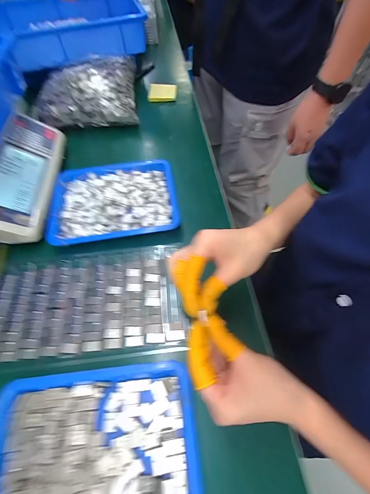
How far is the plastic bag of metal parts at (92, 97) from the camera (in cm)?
56.4
